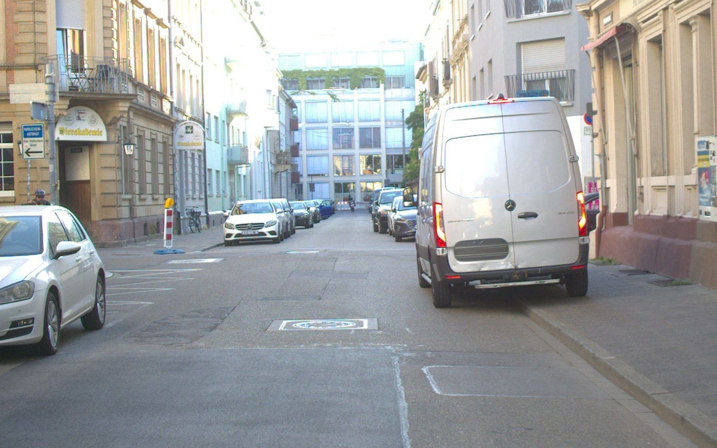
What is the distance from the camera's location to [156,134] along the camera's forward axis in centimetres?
4675

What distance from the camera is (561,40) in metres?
39.6

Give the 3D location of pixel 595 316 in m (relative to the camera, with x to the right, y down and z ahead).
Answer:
(2.66, 1.03, 15.30)

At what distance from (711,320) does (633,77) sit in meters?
10.9

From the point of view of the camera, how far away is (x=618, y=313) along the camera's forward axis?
15.4m

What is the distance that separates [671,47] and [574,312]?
7.01 meters

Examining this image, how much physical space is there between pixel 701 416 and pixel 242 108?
67.6 m

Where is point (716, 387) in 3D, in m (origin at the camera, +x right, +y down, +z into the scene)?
(2.60, 1.18, 9.89)

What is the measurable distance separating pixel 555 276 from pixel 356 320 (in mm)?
2645

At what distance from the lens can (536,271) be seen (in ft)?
55.5

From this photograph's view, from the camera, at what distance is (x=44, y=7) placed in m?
38.7

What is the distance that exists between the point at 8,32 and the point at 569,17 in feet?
52.8

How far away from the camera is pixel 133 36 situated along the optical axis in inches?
1676

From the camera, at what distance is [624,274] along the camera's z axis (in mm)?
20778

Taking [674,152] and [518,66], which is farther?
[518,66]

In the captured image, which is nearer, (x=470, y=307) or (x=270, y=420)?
(x=270, y=420)

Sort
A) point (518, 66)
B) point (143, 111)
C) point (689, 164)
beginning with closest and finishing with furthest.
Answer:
point (689, 164) → point (518, 66) → point (143, 111)

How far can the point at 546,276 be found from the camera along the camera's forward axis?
1696 cm

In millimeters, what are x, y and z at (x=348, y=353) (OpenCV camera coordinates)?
(-93, 1182, 12457)

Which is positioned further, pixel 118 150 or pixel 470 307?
pixel 118 150

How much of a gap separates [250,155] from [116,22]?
116 feet

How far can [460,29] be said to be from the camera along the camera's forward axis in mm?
66312

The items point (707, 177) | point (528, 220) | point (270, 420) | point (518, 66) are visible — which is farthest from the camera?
point (518, 66)
